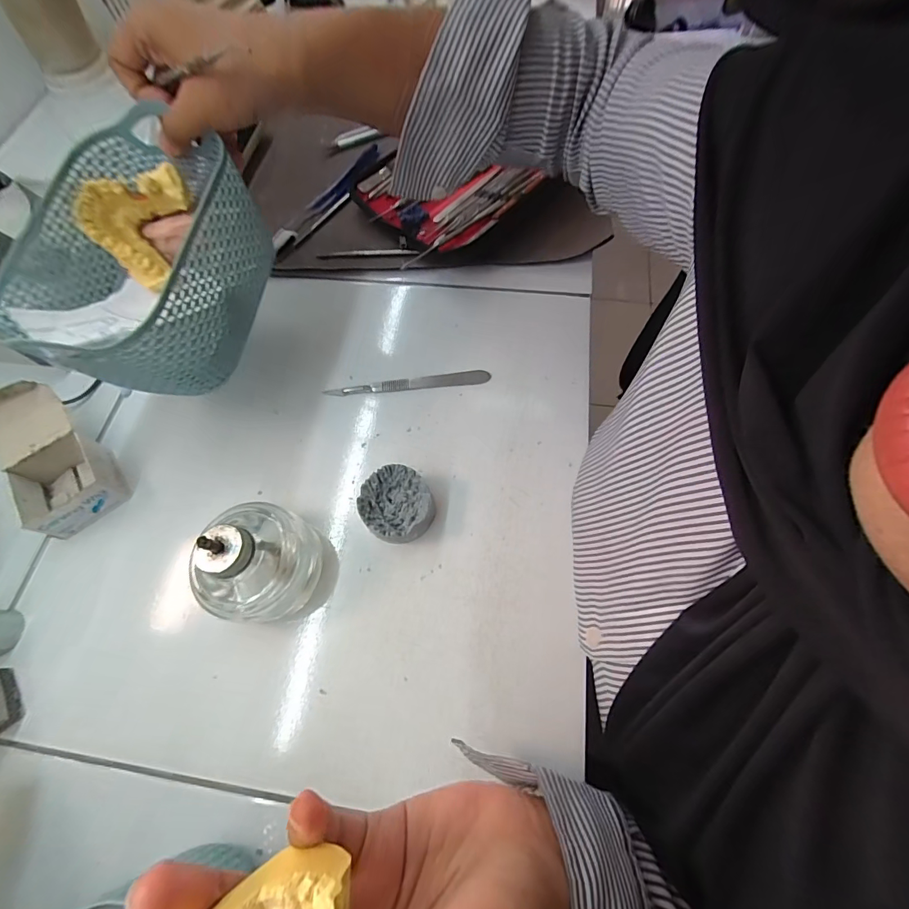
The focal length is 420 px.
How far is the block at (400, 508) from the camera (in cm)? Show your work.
Opposite edges: (395, 463), (395, 544)
Actual span ≈ 5.8 cm
Span in pixels = 544 - 463 = 81 px
Distance = focal length × actual span / span in pixels = 420 × 5.8 / 81 = 30.1 cm
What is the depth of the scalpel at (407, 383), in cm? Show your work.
Opposite edges: (326, 394), (491, 376)
Actual span ≈ 14.1 cm
Span in pixels = √((491 - 326)² + (394 - 376)²) = 166 px
Distance = focal length × actual span / span in pixels = 420 × 14.1 / 166 = 35.7 cm
